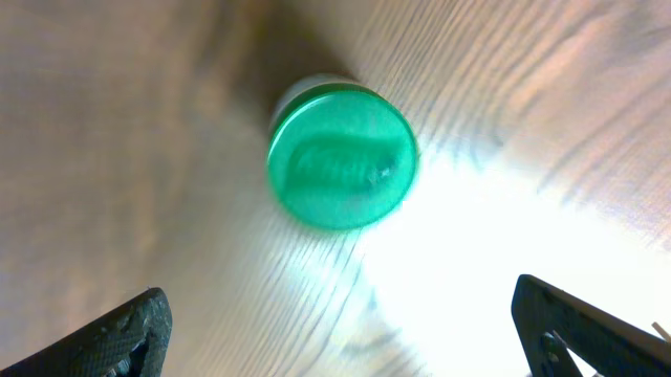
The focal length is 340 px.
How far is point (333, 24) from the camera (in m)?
0.203
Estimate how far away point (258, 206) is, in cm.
24.2
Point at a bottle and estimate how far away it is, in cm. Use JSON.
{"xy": [341, 157], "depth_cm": 14.8}
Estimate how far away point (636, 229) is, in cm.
28.5
